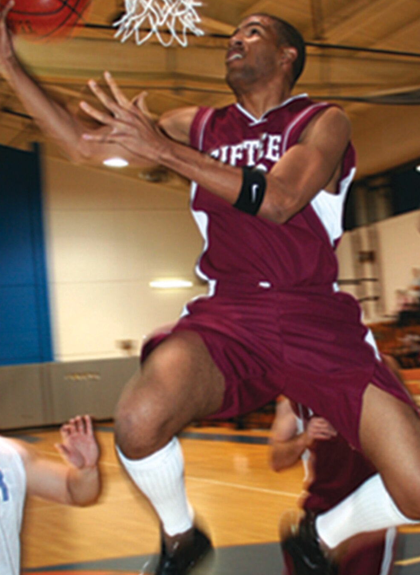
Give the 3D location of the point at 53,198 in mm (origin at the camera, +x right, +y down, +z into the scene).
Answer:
(-3077, -1753, 16602)

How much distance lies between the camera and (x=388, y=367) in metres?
2.59

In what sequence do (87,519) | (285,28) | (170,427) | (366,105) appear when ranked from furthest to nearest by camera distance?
(366,105) → (87,519) → (285,28) → (170,427)

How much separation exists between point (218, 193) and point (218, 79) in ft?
24.2

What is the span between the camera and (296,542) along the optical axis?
2.52 m

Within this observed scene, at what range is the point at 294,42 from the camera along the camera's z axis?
2688mm

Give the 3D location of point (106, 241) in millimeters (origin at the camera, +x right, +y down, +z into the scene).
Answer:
(-2070, -926, 17016)

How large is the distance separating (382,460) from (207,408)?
476 mm

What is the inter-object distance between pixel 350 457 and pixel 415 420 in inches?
30.7

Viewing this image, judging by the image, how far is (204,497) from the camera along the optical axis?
25.4 feet

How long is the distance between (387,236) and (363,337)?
44.4ft

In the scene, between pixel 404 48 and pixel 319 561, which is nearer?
pixel 319 561

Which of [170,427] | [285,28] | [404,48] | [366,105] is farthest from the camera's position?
[366,105]

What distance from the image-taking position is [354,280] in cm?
1564

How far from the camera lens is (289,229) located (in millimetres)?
2471

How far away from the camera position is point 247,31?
260 cm

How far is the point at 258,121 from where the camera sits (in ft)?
8.60

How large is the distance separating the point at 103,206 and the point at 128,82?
27.9ft

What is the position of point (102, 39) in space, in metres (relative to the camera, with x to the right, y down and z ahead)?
(-1.06, -2.46, 8.43)

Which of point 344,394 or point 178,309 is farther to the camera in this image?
point 178,309

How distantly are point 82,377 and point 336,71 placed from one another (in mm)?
8468

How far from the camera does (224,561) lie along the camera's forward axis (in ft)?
17.3

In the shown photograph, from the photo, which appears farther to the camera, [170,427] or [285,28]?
[285,28]
